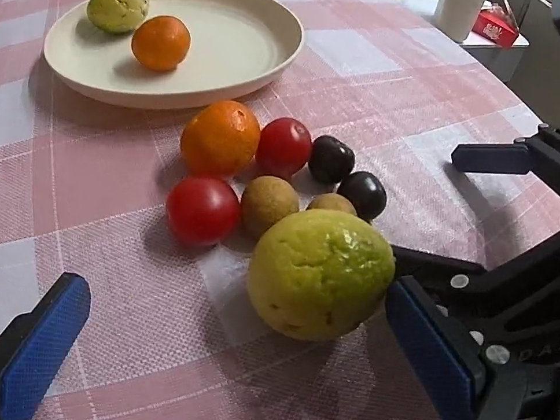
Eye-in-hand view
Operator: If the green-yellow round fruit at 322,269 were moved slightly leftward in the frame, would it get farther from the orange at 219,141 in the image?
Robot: no
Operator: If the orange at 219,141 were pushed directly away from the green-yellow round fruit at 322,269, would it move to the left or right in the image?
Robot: left
